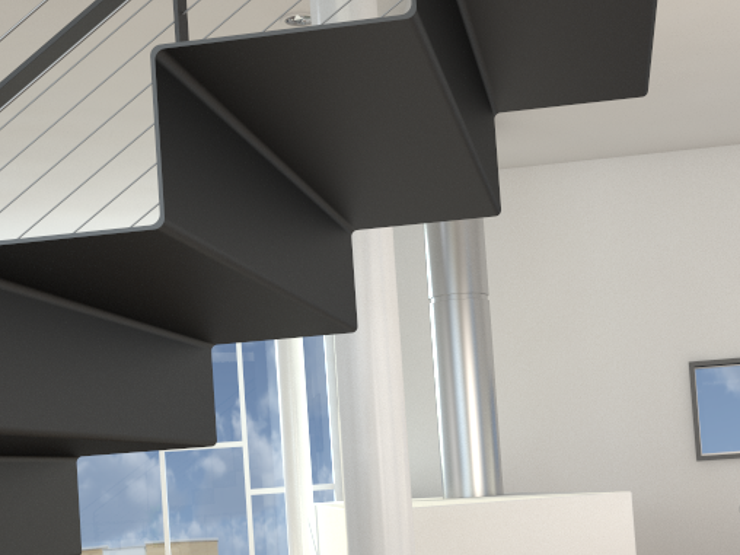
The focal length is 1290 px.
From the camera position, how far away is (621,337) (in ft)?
17.4

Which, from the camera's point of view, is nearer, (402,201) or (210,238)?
(210,238)

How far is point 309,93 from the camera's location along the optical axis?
1.39 m

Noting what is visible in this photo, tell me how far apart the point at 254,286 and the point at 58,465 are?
0.70 meters

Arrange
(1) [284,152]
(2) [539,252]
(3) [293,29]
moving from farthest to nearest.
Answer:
(2) [539,252] → (1) [284,152] → (3) [293,29]

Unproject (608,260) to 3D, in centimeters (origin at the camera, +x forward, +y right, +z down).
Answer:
(537, 99, -7)

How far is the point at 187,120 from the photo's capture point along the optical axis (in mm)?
1305

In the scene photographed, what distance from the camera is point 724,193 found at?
5.32 metres

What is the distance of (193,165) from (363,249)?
1509mm

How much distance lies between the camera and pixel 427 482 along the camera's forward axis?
537 centimetres

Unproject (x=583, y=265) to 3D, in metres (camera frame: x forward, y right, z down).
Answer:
(5.38, 0.89, -0.05)

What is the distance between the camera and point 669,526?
516 cm

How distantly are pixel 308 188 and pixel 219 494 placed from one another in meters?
6.16

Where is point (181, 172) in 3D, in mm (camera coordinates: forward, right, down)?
(1267, -181, -99)

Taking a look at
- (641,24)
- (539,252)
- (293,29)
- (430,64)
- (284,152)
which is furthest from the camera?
(539,252)

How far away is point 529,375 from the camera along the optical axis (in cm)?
536

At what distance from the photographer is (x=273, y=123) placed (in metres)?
1.49

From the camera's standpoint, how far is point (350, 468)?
2.75 m

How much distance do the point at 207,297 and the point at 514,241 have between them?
3.91 meters

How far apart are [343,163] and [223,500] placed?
20.6 ft

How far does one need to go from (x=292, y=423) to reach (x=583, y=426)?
2.00 metres

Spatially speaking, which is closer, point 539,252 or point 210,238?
point 210,238

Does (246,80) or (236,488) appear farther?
(236,488)
